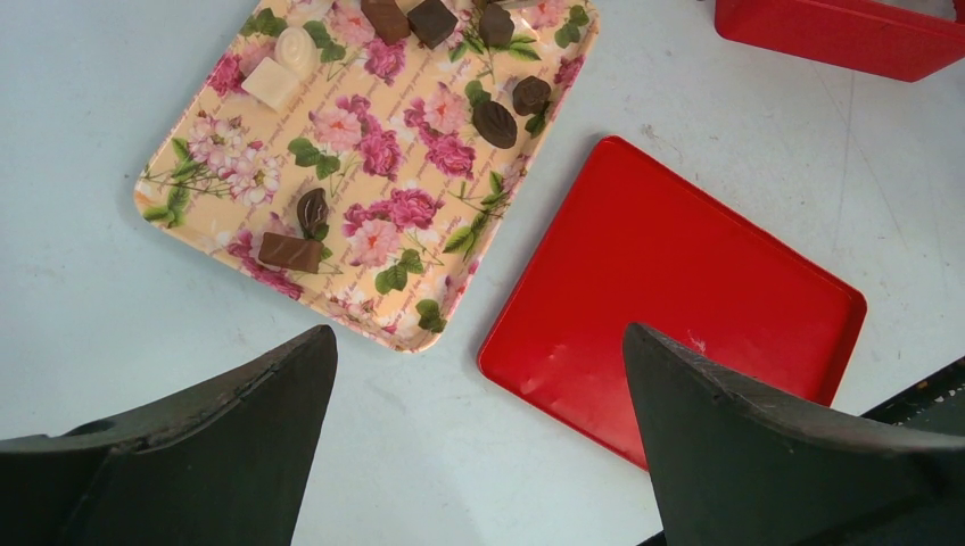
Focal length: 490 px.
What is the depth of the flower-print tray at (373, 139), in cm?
32.9
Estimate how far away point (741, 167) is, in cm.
38.7
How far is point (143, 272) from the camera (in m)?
0.310
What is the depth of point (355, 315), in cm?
32.3
